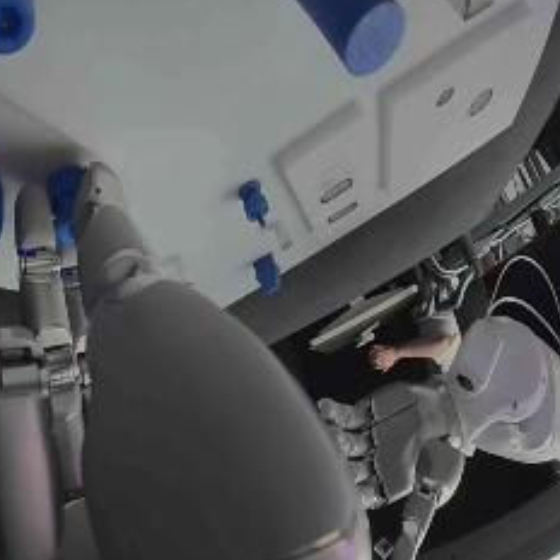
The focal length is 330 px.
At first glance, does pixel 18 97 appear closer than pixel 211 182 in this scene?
Yes

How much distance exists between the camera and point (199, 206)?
179mm

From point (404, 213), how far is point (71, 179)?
0.359 meters

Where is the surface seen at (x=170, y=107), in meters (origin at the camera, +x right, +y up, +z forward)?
(-0.037, 0.051, 0.107)

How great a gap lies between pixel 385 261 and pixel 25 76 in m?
0.540

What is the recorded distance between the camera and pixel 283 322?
594 millimetres

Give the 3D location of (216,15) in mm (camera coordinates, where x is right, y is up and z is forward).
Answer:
(-14, 64, 85)

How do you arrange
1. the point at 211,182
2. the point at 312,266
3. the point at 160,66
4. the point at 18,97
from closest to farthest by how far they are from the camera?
1. the point at 18,97
2. the point at 160,66
3. the point at 211,182
4. the point at 312,266

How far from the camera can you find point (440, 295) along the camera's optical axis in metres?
1.403

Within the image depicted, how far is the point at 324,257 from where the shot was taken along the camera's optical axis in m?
0.381

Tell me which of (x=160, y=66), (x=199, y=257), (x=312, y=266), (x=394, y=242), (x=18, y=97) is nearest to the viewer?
(x=18, y=97)

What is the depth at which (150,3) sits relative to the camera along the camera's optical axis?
0.071m

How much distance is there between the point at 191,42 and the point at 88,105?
0.037 metres

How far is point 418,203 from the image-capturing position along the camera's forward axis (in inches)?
14.96

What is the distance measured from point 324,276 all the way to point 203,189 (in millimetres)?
307

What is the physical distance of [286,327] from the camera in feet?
2.114

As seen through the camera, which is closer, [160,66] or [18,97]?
[18,97]

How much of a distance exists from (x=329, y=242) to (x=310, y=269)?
0.209 feet

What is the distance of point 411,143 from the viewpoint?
0.221 metres

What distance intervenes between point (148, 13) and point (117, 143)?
46mm

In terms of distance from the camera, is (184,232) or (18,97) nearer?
(18,97)

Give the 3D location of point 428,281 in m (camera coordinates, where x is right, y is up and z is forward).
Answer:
(0.742, 0.000, 1.597)

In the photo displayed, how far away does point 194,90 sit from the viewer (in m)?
0.107
